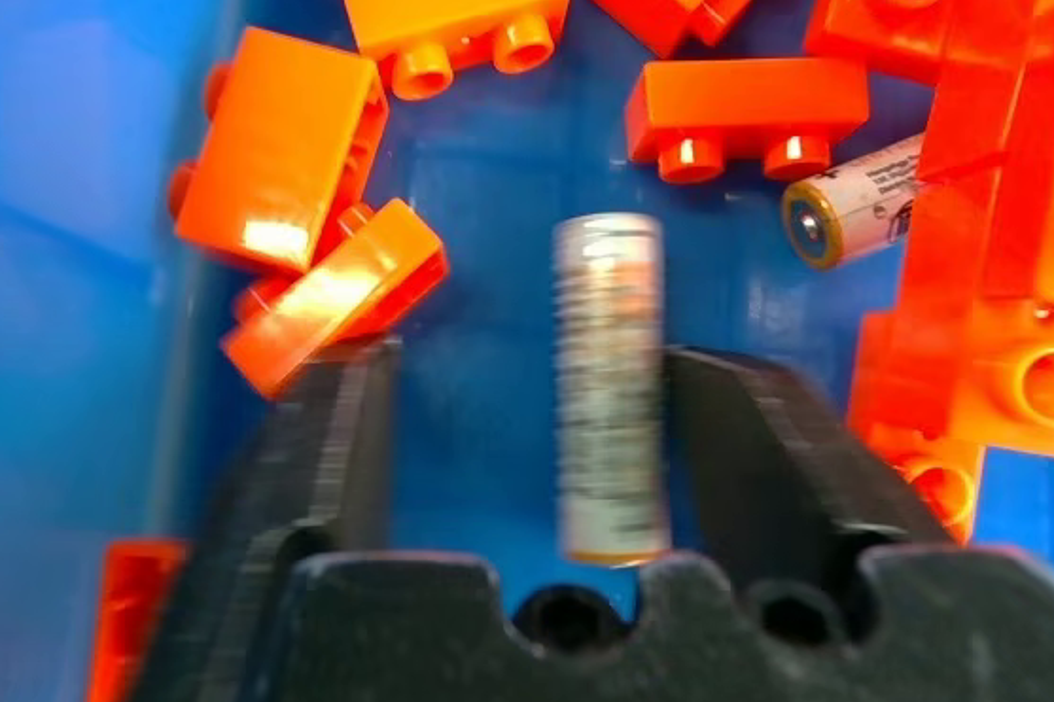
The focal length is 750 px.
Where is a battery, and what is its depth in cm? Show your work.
Location: (843, 214)
Edges: (846, 162), (879, 249)
Span in pixels = √((879 − 846)² + (249 − 162)²) = 93 px
Actual span ≈ 1.3 cm
Distance = focal length × actual span / span in pixels = 750 × 1.3 / 93 = 10.5 cm
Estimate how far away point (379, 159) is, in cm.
11.6
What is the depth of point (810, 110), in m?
0.10
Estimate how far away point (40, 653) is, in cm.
8.8
